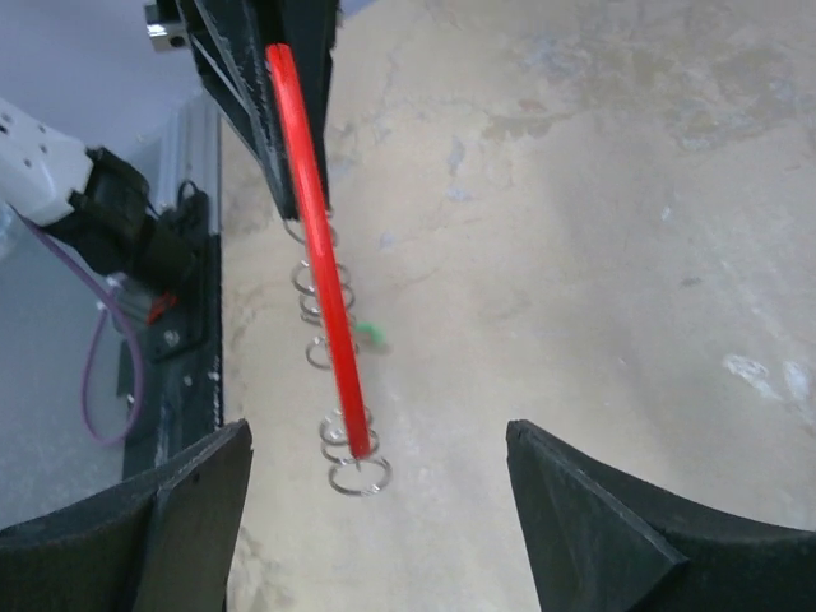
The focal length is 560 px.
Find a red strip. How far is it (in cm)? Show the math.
Position in the image: (279, 56)
Edges: (278, 43), (364, 456)
Apparent size = √((364 - 278)² + (456 - 43)²) = 422 px
True size ≈ 12.4 cm
Distance = focal length × true size / apparent size = 560 × 12.4 / 422 = 16.5 cm
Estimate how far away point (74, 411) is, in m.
0.574
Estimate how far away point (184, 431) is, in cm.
49.0
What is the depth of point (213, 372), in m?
0.504
